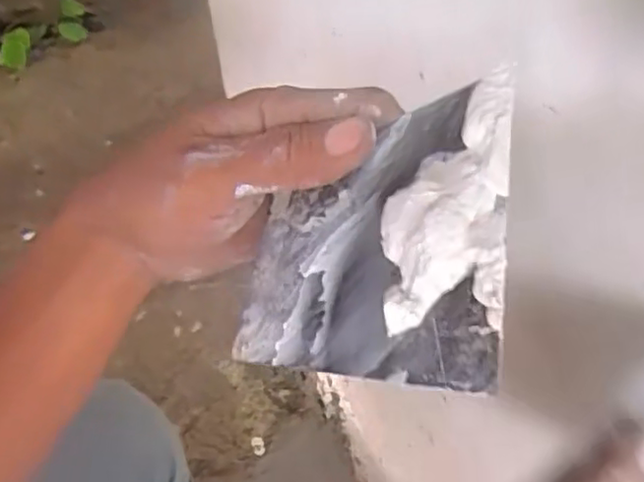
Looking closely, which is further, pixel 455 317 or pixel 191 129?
pixel 191 129

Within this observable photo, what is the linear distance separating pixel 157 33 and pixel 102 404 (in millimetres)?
924

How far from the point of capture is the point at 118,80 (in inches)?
41.61

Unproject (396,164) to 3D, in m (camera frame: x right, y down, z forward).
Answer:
(0.024, -0.025, 0.217)

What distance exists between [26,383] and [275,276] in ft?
0.44

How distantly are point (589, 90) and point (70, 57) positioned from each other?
1040 millimetres

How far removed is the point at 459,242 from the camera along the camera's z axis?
0.18m

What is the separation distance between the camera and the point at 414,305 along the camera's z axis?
0.593 ft

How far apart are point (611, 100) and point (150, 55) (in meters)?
0.99

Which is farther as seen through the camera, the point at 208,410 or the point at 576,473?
the point at 208,410

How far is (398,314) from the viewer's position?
182 mm

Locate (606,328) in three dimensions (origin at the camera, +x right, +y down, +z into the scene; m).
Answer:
(0.119, 0.036, 0.277)

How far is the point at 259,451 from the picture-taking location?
0.57m

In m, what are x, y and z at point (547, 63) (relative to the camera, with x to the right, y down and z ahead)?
(0.082, -0.065, 0.241)

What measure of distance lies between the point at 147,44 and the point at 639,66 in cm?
104.0

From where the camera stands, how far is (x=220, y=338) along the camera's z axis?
65.6cm

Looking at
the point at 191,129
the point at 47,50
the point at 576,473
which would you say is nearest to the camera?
the point at 576,473

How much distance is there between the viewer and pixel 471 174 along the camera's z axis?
18.7 centimetres

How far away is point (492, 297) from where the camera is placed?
0.550 ft

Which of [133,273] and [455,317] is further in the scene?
[133,273]

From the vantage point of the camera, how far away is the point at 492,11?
10.01 inches

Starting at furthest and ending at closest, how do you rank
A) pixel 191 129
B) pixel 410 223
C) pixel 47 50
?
1. pixel 47 50
2. pixel 191 129
3. pixel 410 223

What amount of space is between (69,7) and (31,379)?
1.13m
